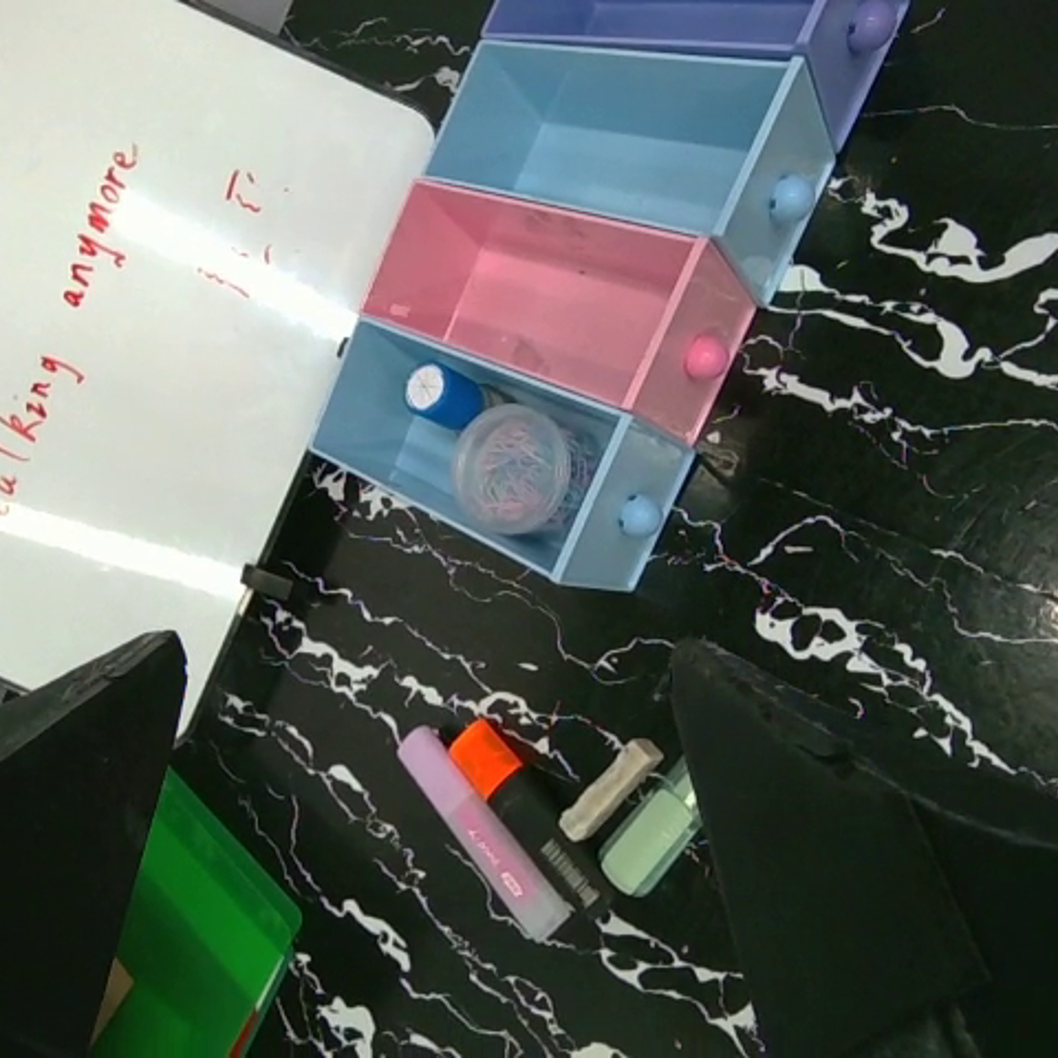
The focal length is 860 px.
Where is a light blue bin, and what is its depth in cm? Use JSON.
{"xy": [695, 144], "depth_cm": 42.3}
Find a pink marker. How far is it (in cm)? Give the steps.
Location: (481, 832)
Edges: (406, 736), (554, 928)
Size in pixels = √((554 - 406)² + (928 - 736)²) = 242 px
True size ≈ 11.7 cm
Distance = focal length × true size / size in pixels = 860 × 11.7 / 242 = 41.6 cm
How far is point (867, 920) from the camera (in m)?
0.083
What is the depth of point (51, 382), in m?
0.506
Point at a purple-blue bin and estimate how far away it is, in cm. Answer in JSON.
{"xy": [843, 38], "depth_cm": 34.6}
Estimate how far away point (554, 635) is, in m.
0.430
